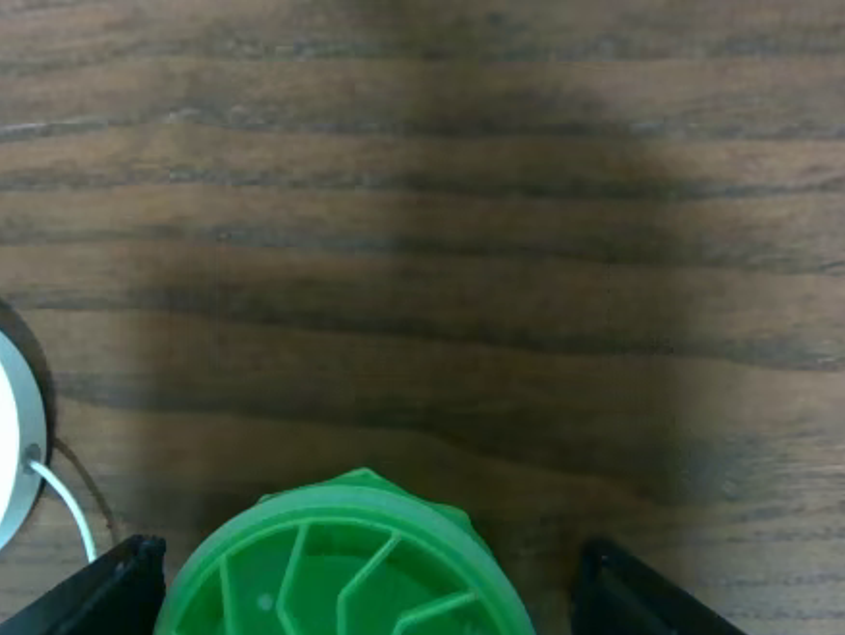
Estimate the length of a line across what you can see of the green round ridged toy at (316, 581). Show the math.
True size ≈ 4.3 cm
Endpoints: (174, 581), (508, 581)
Size in pixels = 508 − 174 = 334 px
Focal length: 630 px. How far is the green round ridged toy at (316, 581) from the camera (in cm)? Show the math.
Depth = focal length × true size ÷ size in pixels = 630 × 4.3 ÷ 334 = 8.1 cm
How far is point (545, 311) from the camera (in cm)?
9.9
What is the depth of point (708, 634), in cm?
6.7
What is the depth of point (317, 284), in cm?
10.4
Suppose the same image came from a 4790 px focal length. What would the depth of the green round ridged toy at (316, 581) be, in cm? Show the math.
Depth = focal length × true size ÷ size in pixels = 4790 × 4.3 ÷ 334 = 61.7 cm
